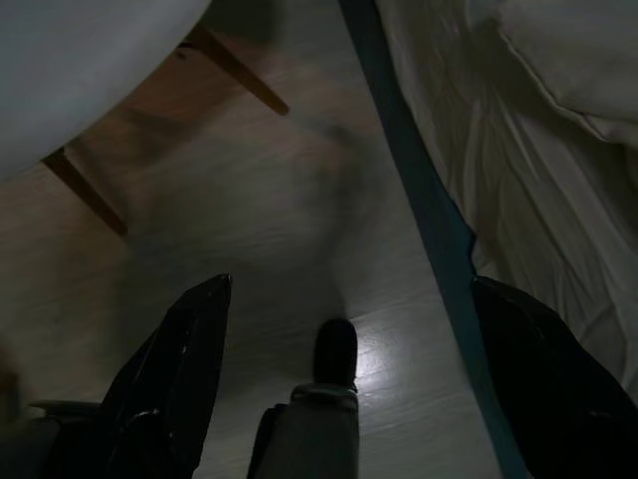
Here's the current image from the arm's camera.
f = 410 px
Is it the case that the spot at pixel <364, 368> lies farther from the camera than the spot at pixel <567, 290>?
Yes.

Which of the spot at pixel <328, 178> and the spot at pixel <92, 69> is at the greater distance from the camera?
The spot at pixel <328, 178>.

What distance is the spot at pixel <419, 135> from the camera at?
19.6 inches.

Please estimate how far the spot at pixel <287, 140> lies from the spot at pixel <295, 354>.
15.1 inches.

If you stretched a string from the spot at pixel <567, 290> straight to the spot at pixel <328, 178>, how long would it be?
18.9 inches.

What's the distance between the spot at pixel <419, 135> and the spot at pixel <364, 368>?
15.5 inches.

Please tell me the depth of the spot at pixel <295, 354> as seen from the camera.
26.9 inches.

From the viewpoint of this shot, is the spot at pixel <287, 140> under 50 inches away?
Yes.

